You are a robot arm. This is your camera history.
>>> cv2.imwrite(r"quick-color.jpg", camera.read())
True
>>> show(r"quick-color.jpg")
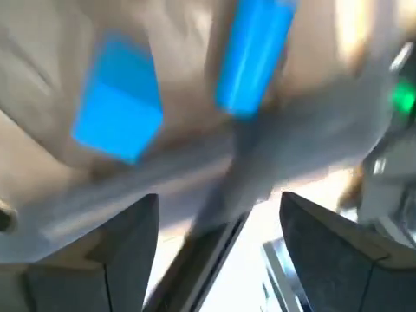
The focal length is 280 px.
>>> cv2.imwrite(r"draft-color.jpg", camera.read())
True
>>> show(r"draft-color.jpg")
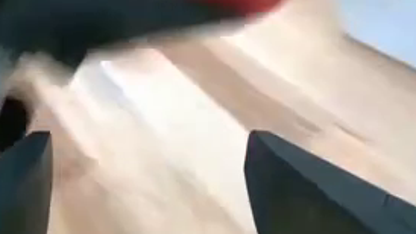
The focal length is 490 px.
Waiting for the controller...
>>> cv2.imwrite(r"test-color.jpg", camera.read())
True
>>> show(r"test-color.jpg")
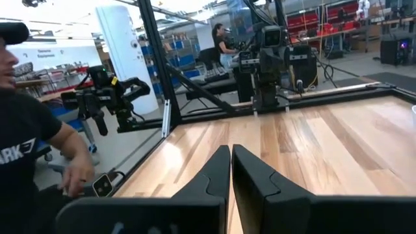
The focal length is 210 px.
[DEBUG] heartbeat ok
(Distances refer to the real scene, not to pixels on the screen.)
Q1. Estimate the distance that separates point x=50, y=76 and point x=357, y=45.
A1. 580.4cm

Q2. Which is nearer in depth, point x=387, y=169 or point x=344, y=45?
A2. point x=387, y=169

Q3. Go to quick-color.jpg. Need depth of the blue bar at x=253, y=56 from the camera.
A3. 16.6cm

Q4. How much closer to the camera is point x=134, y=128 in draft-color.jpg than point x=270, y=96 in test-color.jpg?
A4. 37.7cm

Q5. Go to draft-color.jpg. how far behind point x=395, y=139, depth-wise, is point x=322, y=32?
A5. 7.6cm

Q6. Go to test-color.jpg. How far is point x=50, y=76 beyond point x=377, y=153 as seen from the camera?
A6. 324.9cm

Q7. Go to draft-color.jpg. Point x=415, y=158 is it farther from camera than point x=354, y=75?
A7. no

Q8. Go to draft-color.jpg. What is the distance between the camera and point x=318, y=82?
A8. 33.9cm

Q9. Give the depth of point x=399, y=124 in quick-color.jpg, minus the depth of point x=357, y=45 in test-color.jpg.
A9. -393.7cm

